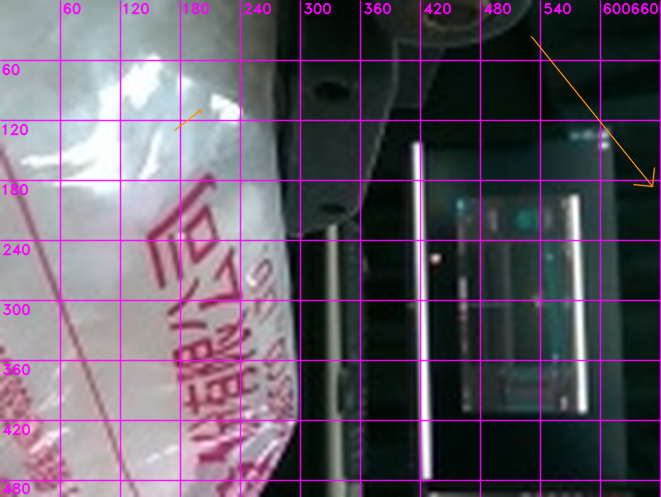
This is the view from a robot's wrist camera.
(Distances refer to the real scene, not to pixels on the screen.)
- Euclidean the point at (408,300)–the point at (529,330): 22 cm.
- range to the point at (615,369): 178 cm.
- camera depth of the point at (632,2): 214 cm.
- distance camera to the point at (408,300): 180 cm.
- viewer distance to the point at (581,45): 213 cm.
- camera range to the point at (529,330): 176 cm.
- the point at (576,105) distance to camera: 213 cm.
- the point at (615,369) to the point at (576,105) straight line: 64 cm.
